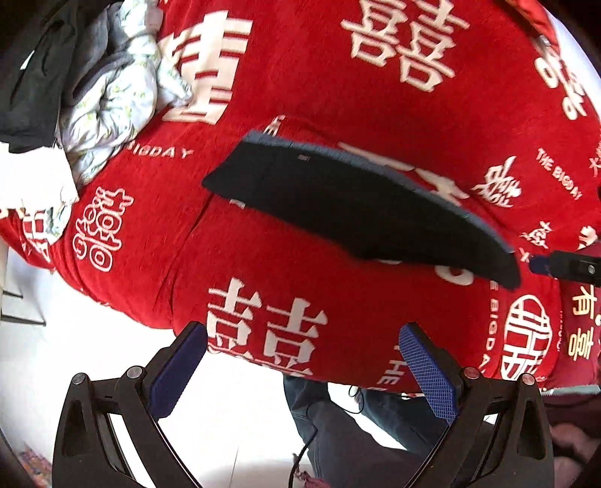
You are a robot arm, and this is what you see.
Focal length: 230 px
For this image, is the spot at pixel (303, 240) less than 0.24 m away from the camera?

No

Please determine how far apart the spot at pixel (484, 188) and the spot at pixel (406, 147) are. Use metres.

Around 0.257 m

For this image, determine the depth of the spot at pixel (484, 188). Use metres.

Around 0.459 m

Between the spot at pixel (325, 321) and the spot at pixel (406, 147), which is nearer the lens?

The spot at pixel (325, 321)

